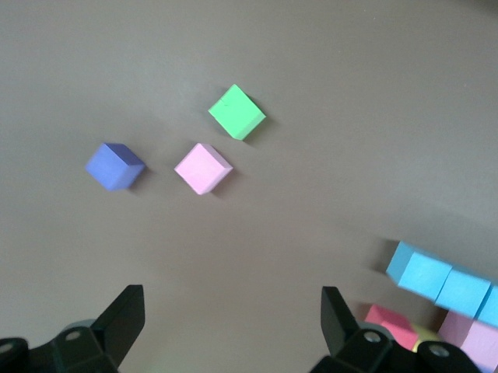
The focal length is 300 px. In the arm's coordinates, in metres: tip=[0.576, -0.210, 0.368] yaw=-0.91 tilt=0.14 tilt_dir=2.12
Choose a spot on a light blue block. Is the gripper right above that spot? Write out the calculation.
Light blue block: pixel (464, 291)
Where the gripper would land: (274, 208)
Gap right in the picture ≈ 0.286 m
Gap up in the picture ≈ -0.115 m
Picture right, in the arm's axes = (cos(yaw), sin(yaw)) = (cos(-0.91), sin(-0.91)) = (0.614, -0.790)
Picture up, in the arm's axes = (-sin(yaw), cos(yaw)) = (0.790, 0.614)
Move = gap right · picture right + gap up · picture up = 0.286 · (0.614, -0.790) + (-0.115) · (0.790, 0.614) = (0.085, -0.297) m
New position = tip + move = (0.576, -0.210) + (0.085, -0.297) = (0.661, -0.507) m
Length of the move = √(0.085² + (-0.297)²) = 0.309 m
Lined up (within 0.02 m)? 0.309 ≥ 0.02, so no
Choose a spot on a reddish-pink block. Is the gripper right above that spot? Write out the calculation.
Reddish-pink block: pixel (383, 316)
Where the gripper would land: (274, 208)
Gap right in the picture ≈ 0.181 m
Gap up in the picture ≈ -0.176 m
Picture right, in the arm's axes = (cos(yaw), sin(yaw)) = (cos(-0.91), sin(-0.91)) = (0.614, -0.790)
Picture up, in the arm's axes = (-sin(yaw), cos(yaw)) = (0.790, 0.614)
Move = gap right · picture right + gap up · picture up = 0.181 · (0.614, -0.790) + (-0.176) · (0.790, 0.614) = (-0.028, -0.251) m
New position = tip + move = (0.576, -0.210) + (-0.028, -0.251) = (0.548, -0.461) m
Length of the move = √((-0.028)² + (-0.251)²) = 0.253 m
Lined up (within 0.02 m)? 0.253 ≥ 0.02, so no
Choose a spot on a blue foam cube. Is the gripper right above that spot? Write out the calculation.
Blue foam cube: pixel (417, 271)
Where the gripper would land: (274, 208)
Gap right in the picture ≈ 0.222 m
Gap up in the picture ≈ -0.089 m
Picture right, in the arm's axes = (cos(yaw), sin(yaw)) = (cos(-0.91), sin(-0.91)) = (0.614, -0.790)
Picture up, in the arm's axes = (-sin(yaw), cos(yaw)) = (0.790, 0.614)
Move = gap right · picture right + gap up · picture up = 0.222 · (0.614, -0.790) + (-0.089) · (0.790, 0.614) = (0.066, -0.230) m
New position = tip + move = (0.576, -0.210) + (0.066, -0.230) = (0.642, -0.440) m
Length of the move = √(0.066² + (-0.230)²) = 0.239 m
Lined up (within 0.02 m)? 0.239 ≥ 0.02, so no
